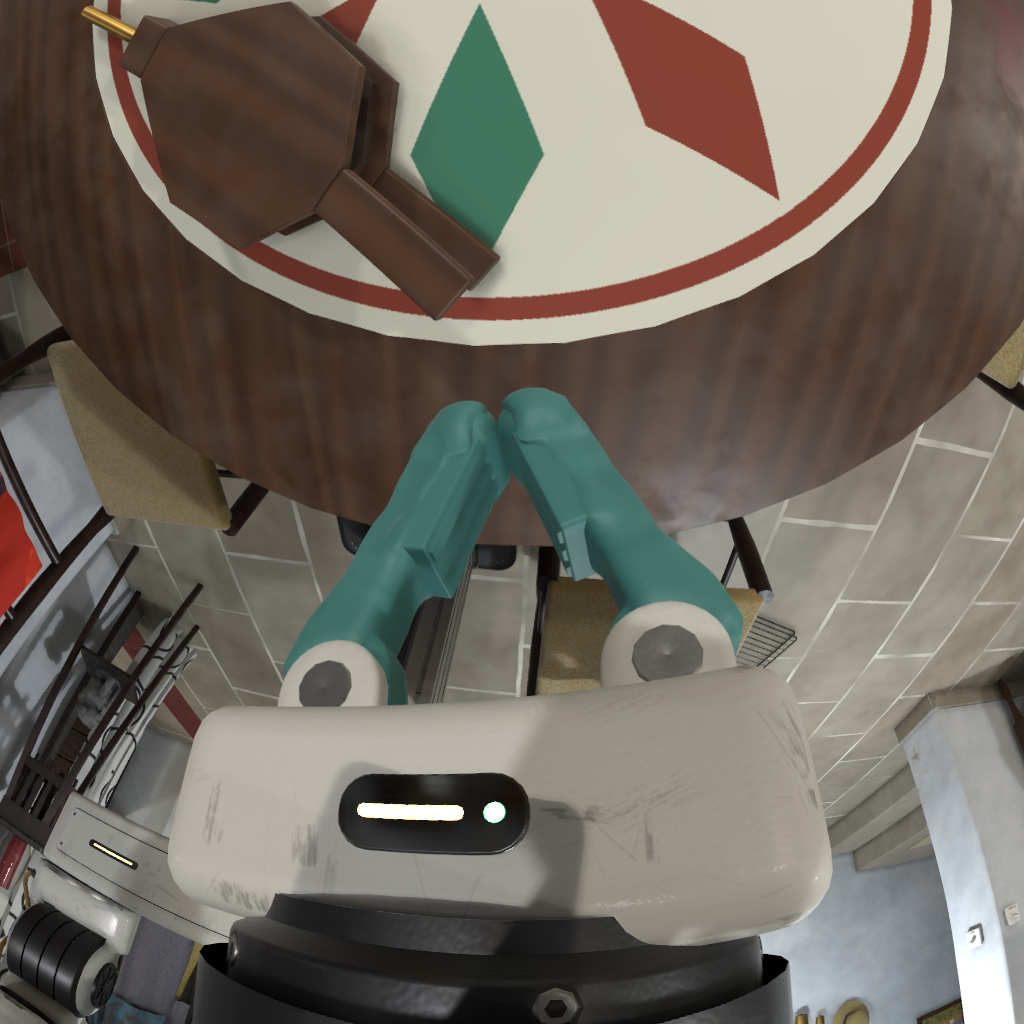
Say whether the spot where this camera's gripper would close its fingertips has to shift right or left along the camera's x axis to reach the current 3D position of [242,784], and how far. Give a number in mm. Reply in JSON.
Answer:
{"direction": "left", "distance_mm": 29}

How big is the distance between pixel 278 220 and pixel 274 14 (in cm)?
12.6

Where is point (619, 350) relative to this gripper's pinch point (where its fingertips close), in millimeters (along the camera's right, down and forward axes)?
(71, -85, 198)

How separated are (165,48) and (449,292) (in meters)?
0.266

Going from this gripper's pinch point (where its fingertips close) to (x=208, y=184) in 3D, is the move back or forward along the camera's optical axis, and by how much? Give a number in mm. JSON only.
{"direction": "forward", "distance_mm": 99}

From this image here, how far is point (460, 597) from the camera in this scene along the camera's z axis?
3.215 ft

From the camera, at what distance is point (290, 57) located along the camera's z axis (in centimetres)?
17.8

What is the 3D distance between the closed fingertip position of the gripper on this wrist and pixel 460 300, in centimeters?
22.2

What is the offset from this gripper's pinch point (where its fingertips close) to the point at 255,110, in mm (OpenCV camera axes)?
(-134, -193, 74)

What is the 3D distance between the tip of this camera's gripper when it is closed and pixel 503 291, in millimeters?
217

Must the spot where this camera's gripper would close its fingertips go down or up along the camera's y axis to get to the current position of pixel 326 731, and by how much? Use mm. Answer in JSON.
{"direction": "down", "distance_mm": 43}

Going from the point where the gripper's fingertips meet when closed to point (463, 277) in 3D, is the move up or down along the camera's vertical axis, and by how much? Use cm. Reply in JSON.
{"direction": "up", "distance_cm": 8.7}

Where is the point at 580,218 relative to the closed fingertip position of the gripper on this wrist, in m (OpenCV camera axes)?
(0.042, -0.153, 0.150)

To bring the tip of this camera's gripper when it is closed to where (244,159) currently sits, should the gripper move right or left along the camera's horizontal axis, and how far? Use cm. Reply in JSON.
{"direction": "left", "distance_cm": 14.2}

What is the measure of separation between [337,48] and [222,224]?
0.381 ft

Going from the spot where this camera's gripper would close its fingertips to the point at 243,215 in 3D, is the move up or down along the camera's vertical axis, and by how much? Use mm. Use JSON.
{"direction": "up", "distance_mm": 142}

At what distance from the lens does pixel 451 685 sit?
1878 mm

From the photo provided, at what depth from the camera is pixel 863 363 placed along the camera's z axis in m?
0.298

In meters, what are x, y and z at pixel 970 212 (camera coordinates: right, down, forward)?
(0.312, -0.204, 0.214)

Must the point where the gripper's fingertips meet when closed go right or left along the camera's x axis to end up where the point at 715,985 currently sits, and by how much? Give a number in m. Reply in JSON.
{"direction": "right", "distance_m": 0.019}
